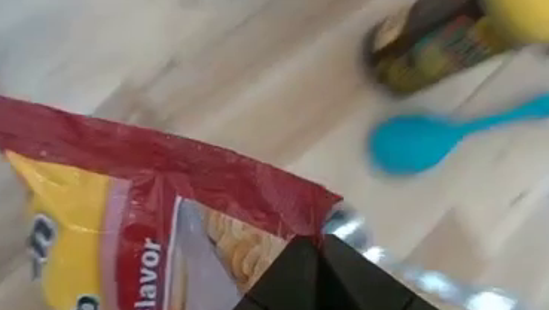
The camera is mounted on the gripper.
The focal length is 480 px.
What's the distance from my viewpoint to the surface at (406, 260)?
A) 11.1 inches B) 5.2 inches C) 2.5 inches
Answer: A
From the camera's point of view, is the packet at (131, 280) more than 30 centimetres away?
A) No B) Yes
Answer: A
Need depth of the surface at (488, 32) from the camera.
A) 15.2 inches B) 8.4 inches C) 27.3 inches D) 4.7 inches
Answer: B
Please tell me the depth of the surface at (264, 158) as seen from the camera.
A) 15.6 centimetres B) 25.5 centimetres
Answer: B
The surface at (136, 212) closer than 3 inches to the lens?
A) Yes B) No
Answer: B
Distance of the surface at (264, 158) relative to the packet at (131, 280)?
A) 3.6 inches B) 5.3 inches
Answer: B
